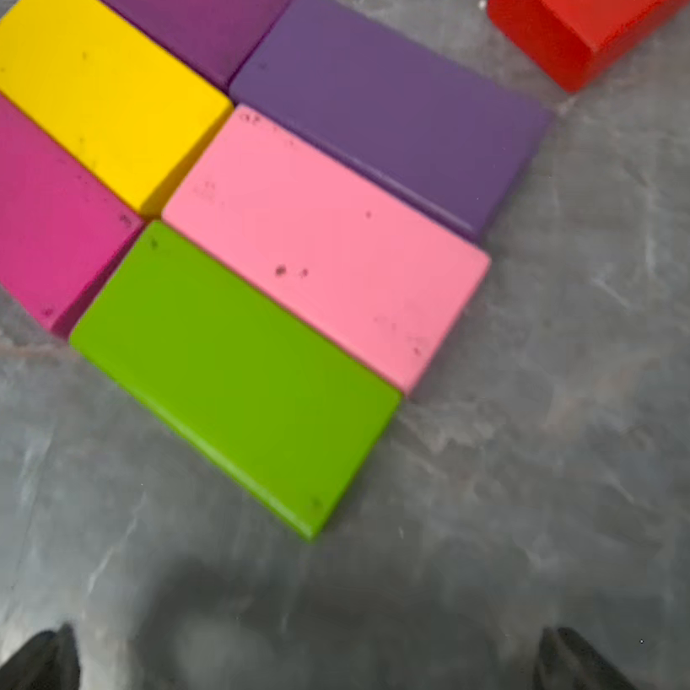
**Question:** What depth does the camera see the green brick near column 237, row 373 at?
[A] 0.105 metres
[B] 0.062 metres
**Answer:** A

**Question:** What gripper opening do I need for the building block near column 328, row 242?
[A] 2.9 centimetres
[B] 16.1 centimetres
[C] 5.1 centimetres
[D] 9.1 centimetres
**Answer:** A

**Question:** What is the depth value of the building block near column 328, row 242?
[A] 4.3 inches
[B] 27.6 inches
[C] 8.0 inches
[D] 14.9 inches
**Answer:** A

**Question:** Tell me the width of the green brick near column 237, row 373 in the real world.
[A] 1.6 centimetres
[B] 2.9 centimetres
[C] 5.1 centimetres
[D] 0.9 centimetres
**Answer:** B

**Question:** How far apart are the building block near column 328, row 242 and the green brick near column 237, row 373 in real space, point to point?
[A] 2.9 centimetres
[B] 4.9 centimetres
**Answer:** A

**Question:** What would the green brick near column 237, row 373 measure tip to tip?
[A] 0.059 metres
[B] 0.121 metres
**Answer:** A

